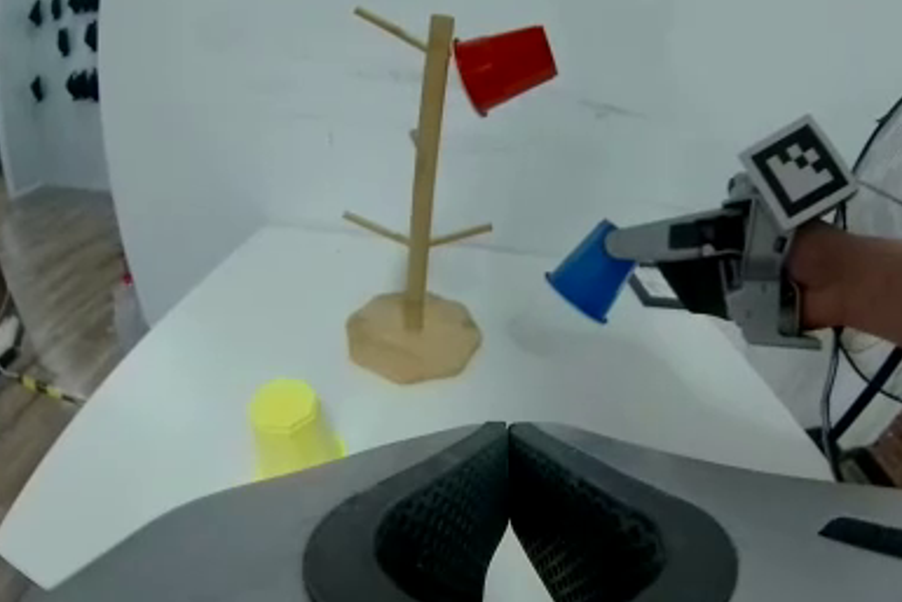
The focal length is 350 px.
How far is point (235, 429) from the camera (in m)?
0.253
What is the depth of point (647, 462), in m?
0.078
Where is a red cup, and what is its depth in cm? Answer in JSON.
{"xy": [507, 69], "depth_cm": 27.0}
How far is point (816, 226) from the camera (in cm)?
19.8
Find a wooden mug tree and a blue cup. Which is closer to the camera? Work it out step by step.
Wooden mug tree: at (418, 251), depth: about 36.0 cm
Blue cup: at (589, 270), depth: about 29.3 cm
Comparison: 29.3 < 36.0
Closer: blue cup
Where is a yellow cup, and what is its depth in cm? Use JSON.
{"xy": [291, 418], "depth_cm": 20.6}
